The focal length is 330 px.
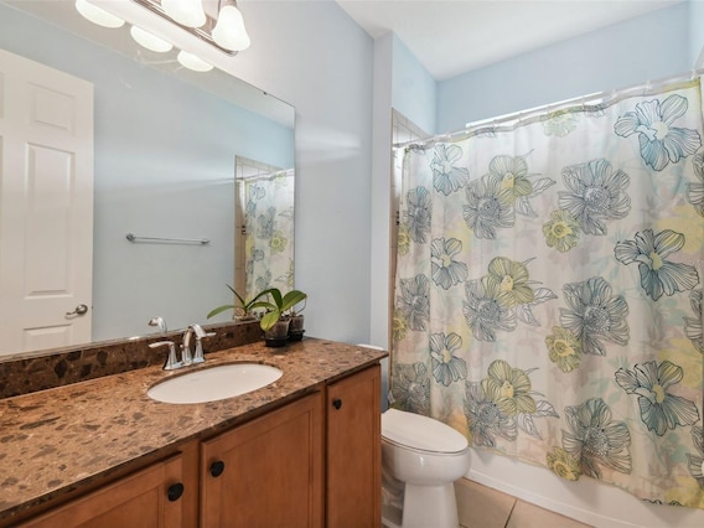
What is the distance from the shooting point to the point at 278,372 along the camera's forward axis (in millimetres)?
1103

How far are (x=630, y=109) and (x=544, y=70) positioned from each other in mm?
1000

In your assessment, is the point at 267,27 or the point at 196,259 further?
the point at 267,27

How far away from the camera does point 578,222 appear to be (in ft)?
5.48

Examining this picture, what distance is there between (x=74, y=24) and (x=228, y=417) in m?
1.19

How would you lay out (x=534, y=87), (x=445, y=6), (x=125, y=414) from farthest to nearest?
(x=534, y=87) → (x=445, y=6) → (x=125, y=414)

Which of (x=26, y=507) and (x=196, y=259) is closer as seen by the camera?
(x=26, y=507)

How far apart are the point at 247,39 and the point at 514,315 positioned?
1.78 meters

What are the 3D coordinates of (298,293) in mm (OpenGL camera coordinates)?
(-246, -132, -1478)

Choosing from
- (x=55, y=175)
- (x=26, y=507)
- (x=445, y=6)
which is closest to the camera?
(x=26, y=507)

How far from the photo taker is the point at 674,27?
1985 mm

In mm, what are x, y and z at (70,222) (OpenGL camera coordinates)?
(-807, 118, -902)

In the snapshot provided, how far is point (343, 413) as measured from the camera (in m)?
1.13

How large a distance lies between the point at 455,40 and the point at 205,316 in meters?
2.30

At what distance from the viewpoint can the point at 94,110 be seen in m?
0.95

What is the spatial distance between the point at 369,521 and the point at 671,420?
136 cm

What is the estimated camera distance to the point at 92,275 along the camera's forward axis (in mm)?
961

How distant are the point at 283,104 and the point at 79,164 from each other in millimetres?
897

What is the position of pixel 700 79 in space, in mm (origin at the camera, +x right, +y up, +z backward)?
(1470, 778, -1484)

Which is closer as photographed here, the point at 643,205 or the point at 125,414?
the point at 125,414

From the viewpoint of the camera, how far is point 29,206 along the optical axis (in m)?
0.82

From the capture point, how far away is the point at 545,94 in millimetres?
2363

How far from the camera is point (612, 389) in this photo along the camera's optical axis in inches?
63.0
